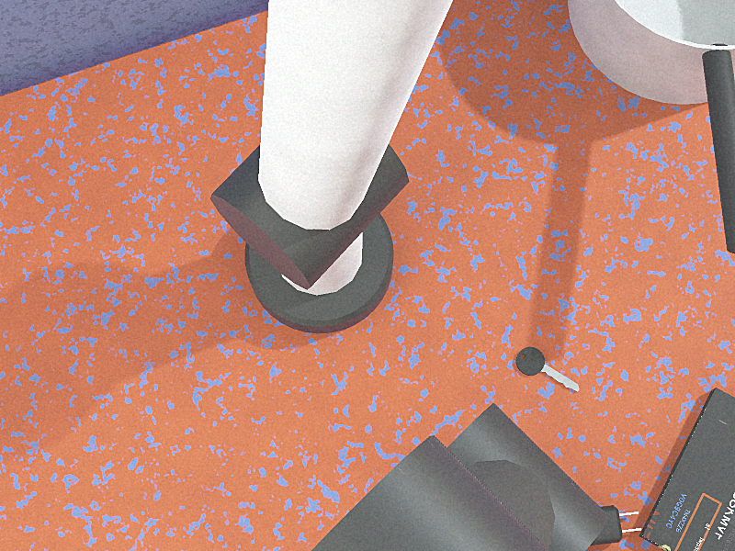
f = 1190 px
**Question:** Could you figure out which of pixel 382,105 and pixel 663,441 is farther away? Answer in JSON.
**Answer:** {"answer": "pixel 663,441"}

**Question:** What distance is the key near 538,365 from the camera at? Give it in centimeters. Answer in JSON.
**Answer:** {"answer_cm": 96.9}

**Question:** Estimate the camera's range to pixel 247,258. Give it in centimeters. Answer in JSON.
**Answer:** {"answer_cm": 96.0}

